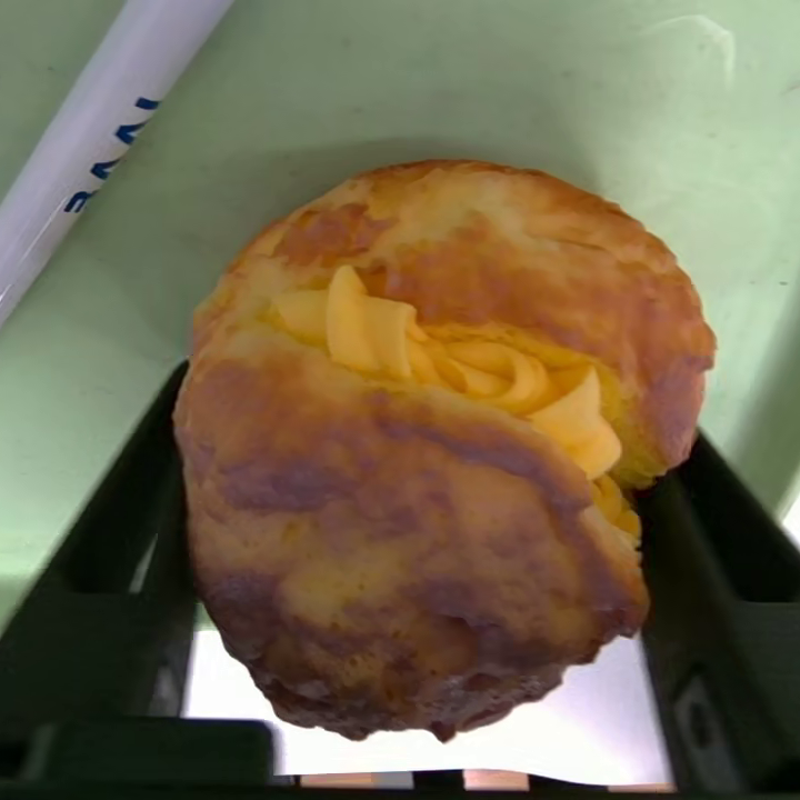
**Question:** Hey, how wide's the golden-brown pastry?
[1] 2.0 centimeters [2] 5.7 centimeters [3] 9.6 centimeters [4] 3.3 centimeters
**Answer:** 2

**Question:** Between the white pen and the golden-brown pastry, which is nearer the lens?
[1] the white pen [2] the golden-brown pastry
**Answer:** 2

